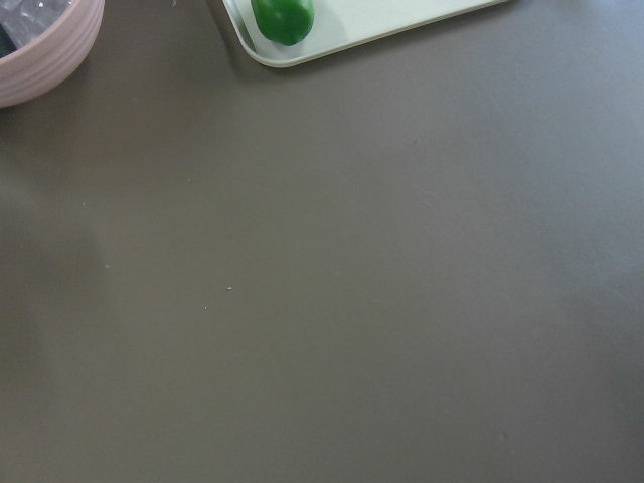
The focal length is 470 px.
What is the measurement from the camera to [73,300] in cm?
33.5

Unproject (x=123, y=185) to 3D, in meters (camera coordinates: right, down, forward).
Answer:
(-0.152, -0.045, 0.357)

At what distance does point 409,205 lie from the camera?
1.244 feet

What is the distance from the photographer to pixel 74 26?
0.980 feet

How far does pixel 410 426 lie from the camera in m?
0.341

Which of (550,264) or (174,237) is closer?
(174,237)

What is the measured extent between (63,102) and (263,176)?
167mm

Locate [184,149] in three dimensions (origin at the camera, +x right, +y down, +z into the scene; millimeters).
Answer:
(-109, -75, 369)

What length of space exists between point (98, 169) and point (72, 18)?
4.26 inches

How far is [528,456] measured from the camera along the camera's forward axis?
13.58 inches

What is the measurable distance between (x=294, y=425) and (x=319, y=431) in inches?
0.73

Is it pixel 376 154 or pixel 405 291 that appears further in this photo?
pixel 376 154

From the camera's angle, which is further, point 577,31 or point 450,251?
point 577,31

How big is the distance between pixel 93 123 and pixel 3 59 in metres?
0.097

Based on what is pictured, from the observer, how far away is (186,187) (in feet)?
1.189

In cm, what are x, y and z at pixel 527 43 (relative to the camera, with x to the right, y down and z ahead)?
(18.8, -18.4, 42.8)

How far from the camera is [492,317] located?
14.40 inches

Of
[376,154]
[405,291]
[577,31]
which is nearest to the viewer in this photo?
[405,291]

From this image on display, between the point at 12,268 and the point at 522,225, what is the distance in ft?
1.287

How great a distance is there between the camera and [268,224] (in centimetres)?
36.3

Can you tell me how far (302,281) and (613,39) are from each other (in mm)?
375

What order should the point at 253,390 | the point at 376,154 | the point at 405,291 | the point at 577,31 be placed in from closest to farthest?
the point at 253,390 → the point at 405,291 → the point at 376,154 → the point at 577,31

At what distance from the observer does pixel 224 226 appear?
35.9 centimetres
